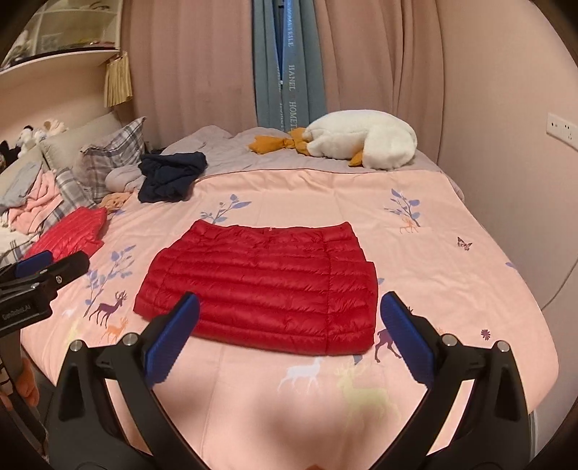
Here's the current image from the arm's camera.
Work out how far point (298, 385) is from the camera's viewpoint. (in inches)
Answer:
10.3 inches
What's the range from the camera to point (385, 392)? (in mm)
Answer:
233 millimetres
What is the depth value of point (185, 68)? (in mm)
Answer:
1102 millimetres
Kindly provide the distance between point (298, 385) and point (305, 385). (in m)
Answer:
0.009 metres
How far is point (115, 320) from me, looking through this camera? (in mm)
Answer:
341 millimetres
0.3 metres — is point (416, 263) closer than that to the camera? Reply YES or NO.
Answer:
NO
